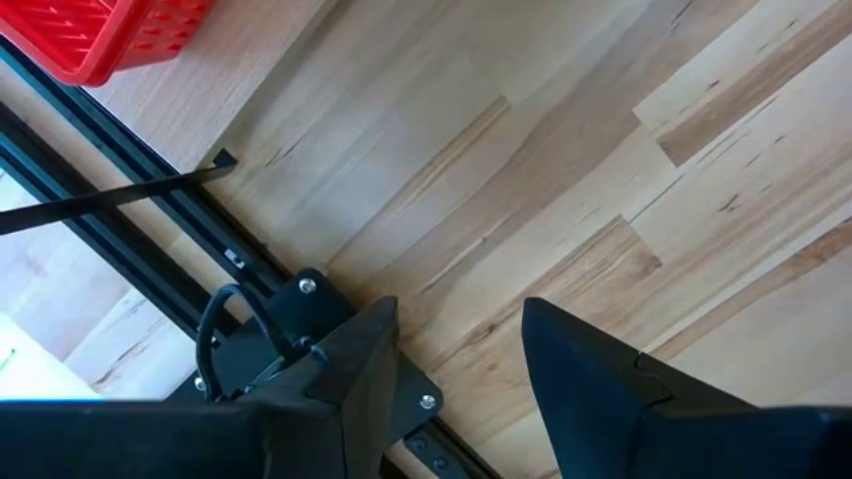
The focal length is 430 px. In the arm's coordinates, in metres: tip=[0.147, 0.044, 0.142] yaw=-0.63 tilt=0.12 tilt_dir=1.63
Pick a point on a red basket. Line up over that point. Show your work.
Red basket: at (111, 33)
Spot straight below the gripper: (467, 211)
Gap right in the image ≈ -0.123 m
Gap up in the image ≈ 0.080 m
Image right, in the arm's axes = (cos(yaw), sin(yaw)) = (cos(-0.63), sin(-0.63)) = (0.808, -0.589)
Image up, in the arm's axes = (-sin(yaw), cos(yaw)) = (0.589, 0.808)
Move = gap right × image right + gap up × image up = -0.123 × (0.808, -0.589) + 0.080 × (0.589, 0.808) = (-0.052, 0.137) m
New position = tip + move = (0.147, 0.044) + (-0.052, 0.137) = (0.095, 0.181) m
Distance to move = √((-0.052)² + 0.137²) = 0.147 m
Lined up before the move (within 0.02 m)? 0.147 ≥ 0.02, so no
